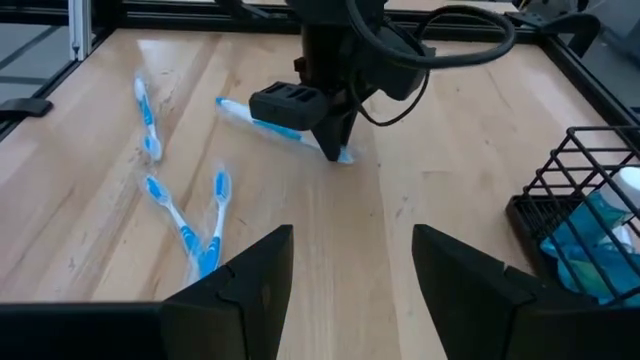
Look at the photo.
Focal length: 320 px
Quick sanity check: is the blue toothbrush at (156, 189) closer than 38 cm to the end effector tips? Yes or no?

yes

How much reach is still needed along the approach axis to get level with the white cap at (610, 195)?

100 mm.

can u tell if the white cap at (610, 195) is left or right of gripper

Looks like right.

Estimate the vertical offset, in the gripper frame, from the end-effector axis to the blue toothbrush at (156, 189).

Shift 53 mm down.

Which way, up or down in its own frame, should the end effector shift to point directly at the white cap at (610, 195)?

Go down.

